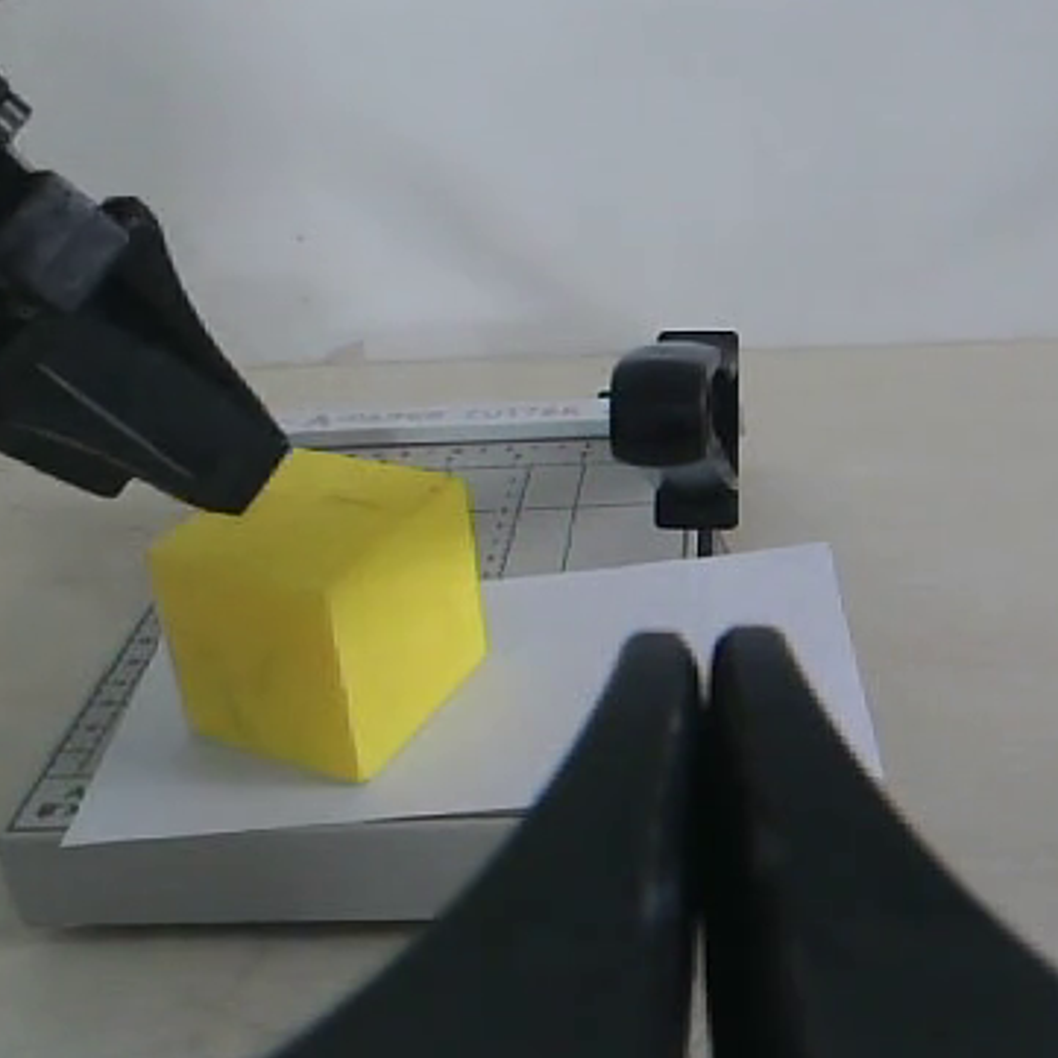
Operator: What's the yellow cube located at x=326, y=608's width (metres)?
Robot: 0.085 metres
Operator: What's the range from the camera to the yellow cube located at x=326, y=608 (metres)?
Robot: 0.361 metres
Operator: Quick one: depth of the white paper located at x=570, y=672 (metres)?
Robot: 0.420 metres
Operator: Give me the range from the camera to the cutter blade located at x=675, y=429. Give it in metres.
Robot: 0.254 metres
